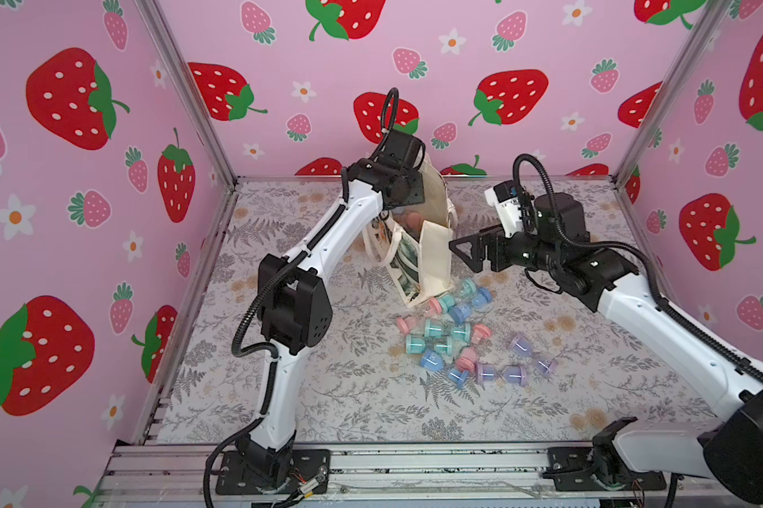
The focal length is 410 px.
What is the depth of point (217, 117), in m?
1.103
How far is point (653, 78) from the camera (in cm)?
103.2
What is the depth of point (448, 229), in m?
0.812
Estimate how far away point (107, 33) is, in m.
0.767
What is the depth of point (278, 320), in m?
0.575
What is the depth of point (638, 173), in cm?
119.9
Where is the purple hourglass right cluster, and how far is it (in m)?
(521, 345), 0.882 m
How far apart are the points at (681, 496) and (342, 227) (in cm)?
76.9
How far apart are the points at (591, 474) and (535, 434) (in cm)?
10.9
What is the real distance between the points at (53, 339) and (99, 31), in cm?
54.9
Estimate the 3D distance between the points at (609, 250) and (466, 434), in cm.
46.5
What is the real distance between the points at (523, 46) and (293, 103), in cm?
58.8
